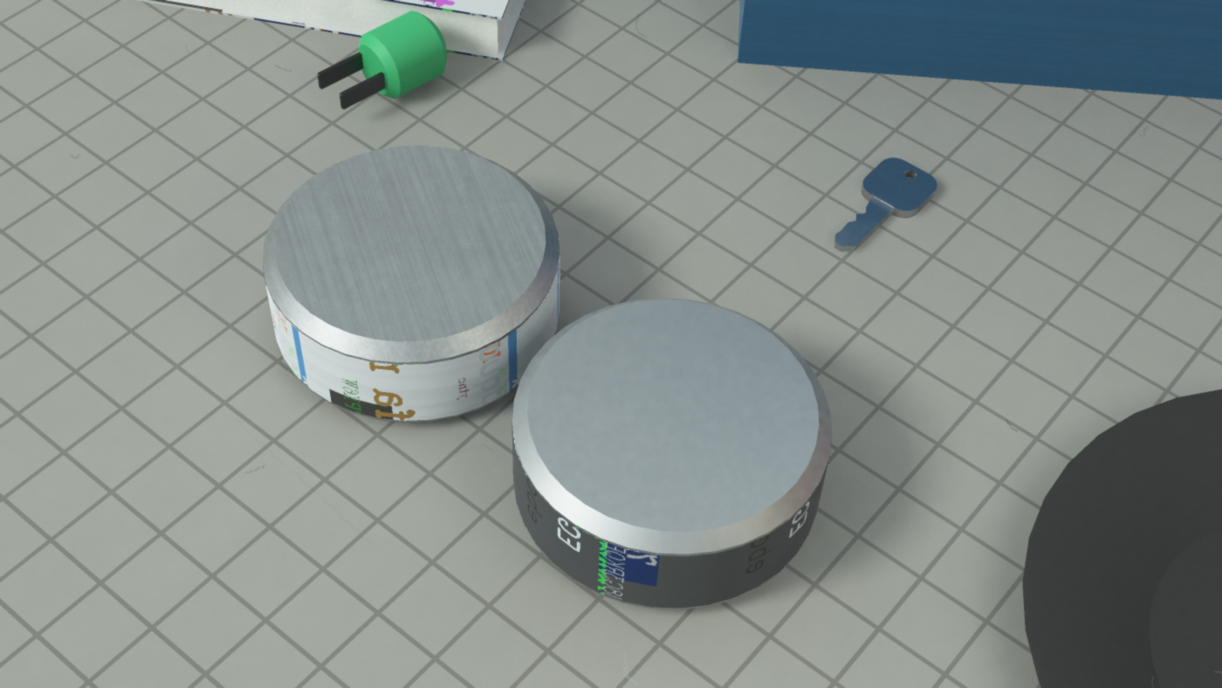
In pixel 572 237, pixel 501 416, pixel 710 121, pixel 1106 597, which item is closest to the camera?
pixel 1106 597

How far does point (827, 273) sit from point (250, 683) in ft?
0.706

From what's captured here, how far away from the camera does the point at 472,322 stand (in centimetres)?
44.9

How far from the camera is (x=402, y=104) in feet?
1.824

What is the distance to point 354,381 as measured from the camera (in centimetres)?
45.4

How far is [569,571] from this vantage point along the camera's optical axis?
43.2 cm

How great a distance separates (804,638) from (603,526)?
6.4 cm

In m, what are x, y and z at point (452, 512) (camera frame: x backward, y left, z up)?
(-0.451, 0.044, -0.046)

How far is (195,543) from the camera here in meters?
0.442

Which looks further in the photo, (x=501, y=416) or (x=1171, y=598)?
(x=501, y=416)

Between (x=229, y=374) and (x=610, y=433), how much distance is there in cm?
12.4

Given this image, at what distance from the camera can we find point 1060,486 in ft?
1.453

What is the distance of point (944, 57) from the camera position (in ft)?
1.858

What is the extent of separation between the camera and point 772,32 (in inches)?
22.20

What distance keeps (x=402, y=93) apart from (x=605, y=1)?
0.090 m

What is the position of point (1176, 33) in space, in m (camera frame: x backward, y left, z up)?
(-0.551, -0.190, 0.104)

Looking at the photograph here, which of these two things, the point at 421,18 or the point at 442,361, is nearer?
the point at 442,361
